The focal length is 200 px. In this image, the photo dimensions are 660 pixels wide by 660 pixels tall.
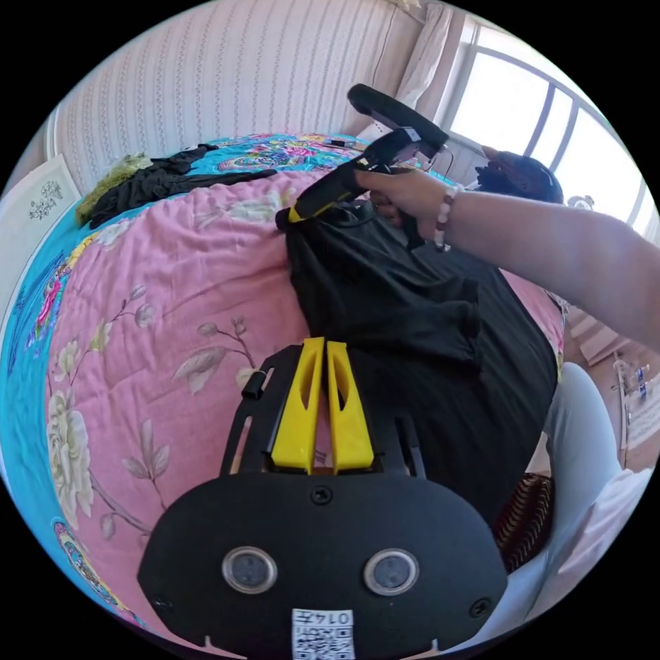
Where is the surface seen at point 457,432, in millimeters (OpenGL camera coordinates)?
(155, -121, -191)

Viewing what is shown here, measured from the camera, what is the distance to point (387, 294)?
0.929 feet

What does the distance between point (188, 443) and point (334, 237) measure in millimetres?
357

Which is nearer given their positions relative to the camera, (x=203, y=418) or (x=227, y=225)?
(x=203, y=418)

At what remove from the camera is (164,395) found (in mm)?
164

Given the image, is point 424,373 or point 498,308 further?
point 498,308

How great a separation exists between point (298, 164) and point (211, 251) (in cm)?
63.0

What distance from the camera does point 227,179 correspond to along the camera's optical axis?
1.578 feet

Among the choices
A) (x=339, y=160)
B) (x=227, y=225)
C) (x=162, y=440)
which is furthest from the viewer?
(x=339, y=160)

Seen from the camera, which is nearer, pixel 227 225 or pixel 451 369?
pixel 451 369

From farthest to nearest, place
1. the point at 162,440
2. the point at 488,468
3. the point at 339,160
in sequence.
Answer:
the point at 339,160, the point at 488,468, the point at 162,440

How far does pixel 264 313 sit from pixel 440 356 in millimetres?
233

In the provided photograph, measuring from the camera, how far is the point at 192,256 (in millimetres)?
272

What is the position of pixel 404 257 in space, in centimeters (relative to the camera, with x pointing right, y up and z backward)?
(14.3, 14.0, -35.7)

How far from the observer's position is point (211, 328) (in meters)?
0.214

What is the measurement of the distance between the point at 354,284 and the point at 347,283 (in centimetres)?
1.1

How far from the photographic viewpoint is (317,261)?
0.292m

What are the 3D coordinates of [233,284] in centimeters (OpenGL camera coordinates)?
(-13.3, 6.4, -25.4)

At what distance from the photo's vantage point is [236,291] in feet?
0.816

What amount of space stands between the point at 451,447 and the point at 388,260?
306mm

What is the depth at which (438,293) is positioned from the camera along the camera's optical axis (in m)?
0.312

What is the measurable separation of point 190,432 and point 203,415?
23 mm

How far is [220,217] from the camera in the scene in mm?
336
